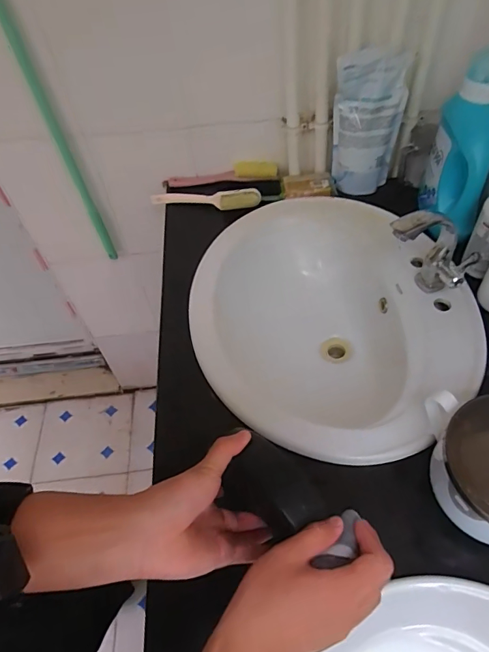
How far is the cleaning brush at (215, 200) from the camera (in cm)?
86.5
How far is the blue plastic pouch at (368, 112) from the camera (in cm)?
79.7
